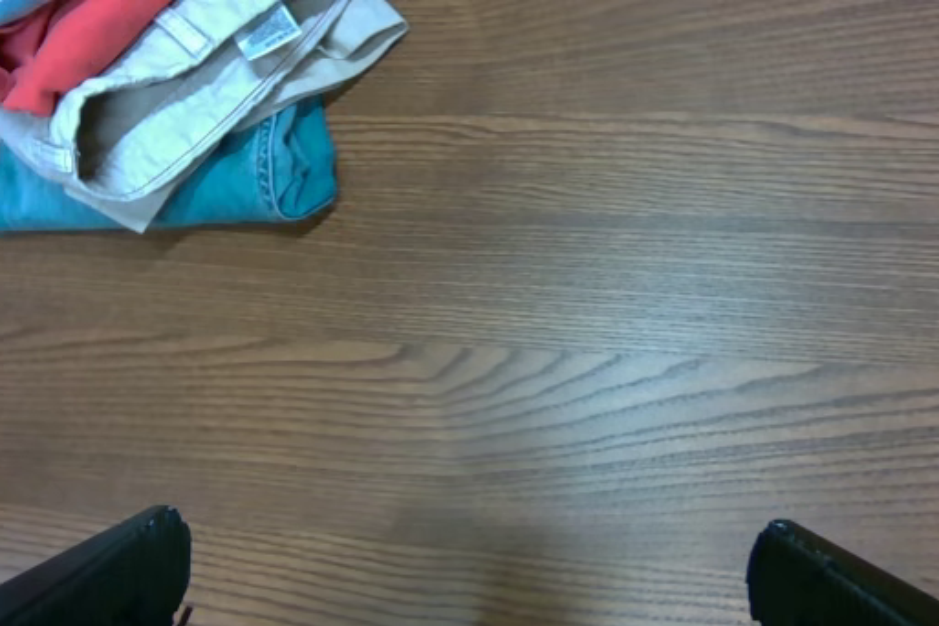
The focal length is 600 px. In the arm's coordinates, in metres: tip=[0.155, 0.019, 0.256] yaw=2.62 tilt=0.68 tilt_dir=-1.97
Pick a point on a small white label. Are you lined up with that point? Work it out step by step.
Small white label: at (275, 28)
Where the gripper would land if lowered straight down: (513, 483)
Gap right in the image ≈ -0.138 m
Gap up in the image ≈ 0.262 m
Image right, in the arm's axes = (cos(yaw), sin(yaw)) = (cos(2.62), sin(2.62)) = (-0.867, 0.498)
Image up, in the arm's axes = (-sin(yaw), cos(yaw)) = (-0.498, -0.867)
Move = gap right × image right + gap up × image up = -0.138 × (-0.867, 0.498) + 0.262 × (-0.498, -0.867) = (-0.011, -0.296) m
Goal = tip + move = (0.155, 0.019) + (-0.011, -0.296) = (0.144, -0.277) m
Distance to move = √((-0.011)² + (-0.296)²) = 0.296 m
Lined up (within 0.02 m)? 0.296 ≥ 0.02, so no
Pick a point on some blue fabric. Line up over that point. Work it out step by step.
Blue fabric: at (262, 182)
Where the gripper would land if lowered straight down: (513, 483)
Gap right in the image ≈ -0.154 m
Gap up in the image ≈ 0.180 m
Image right, in the arm's axes = (cos(yaw), sin(yaw)) = (cos(2.62), sin(2.62)) = (-0.867, 0.498)
Image up, in the arm's axes = (-sin(yaw), cos(yaw)) = (-0.498, -0.867)
Move = gap right × image right + gap up × image up = -0.154 × (-0.867, 0.498) + 0.180 × (-0.498, -0.867) = (0.044, -0.233) m
Goal = tip + move = (0.155, 0.019) + (0.044, -0.233) = (0.199, -0.214) m
Distance to move = √(0.044² + (-0.233)²) = 0.237 m
Already lined up (within 0.02 m)? 0.237 ≥ 0.02, so no
